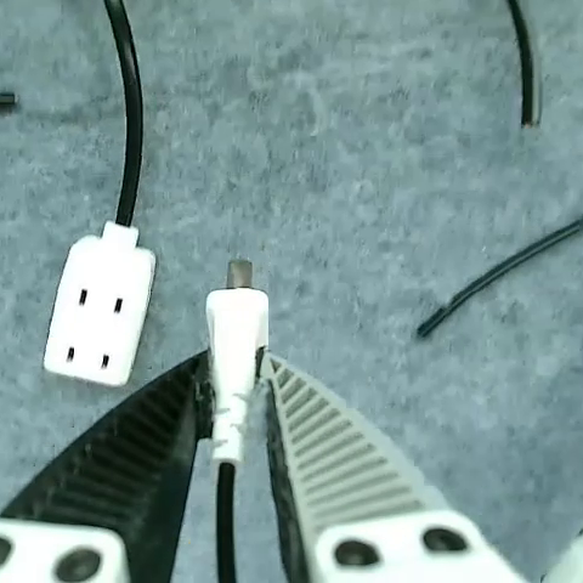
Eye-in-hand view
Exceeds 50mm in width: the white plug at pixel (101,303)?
no

